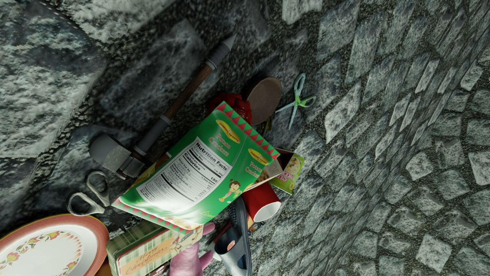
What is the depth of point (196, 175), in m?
0.58
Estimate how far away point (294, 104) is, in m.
0.91
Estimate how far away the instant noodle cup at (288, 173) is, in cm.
99.2
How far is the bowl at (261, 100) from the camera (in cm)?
77.7
